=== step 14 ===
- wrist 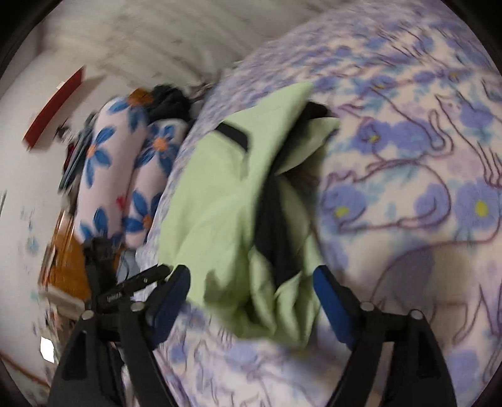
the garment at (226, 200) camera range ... 8.8 inches
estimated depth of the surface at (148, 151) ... 25.9 inches
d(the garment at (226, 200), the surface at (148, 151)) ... 24.6 inches
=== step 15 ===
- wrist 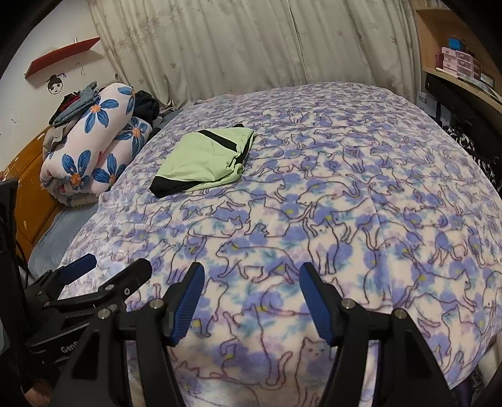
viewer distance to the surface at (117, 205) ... 21.4 inches
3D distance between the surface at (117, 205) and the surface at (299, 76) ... 53.3 inches
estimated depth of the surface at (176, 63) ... 40.3 inches
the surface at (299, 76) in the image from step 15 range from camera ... 42.4 inches
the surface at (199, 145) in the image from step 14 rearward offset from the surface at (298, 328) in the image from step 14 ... 8.9 inches
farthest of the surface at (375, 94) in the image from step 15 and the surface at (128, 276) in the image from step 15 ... the surface at (375, 94) in the image from step 15
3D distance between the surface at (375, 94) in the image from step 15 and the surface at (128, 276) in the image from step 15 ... 47.2 inches
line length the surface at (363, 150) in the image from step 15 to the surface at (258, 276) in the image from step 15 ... 17.1 inches
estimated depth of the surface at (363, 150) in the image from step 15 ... 17.5 inches
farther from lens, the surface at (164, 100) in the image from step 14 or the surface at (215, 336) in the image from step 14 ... the surface at (164, 100) in the image from step 14
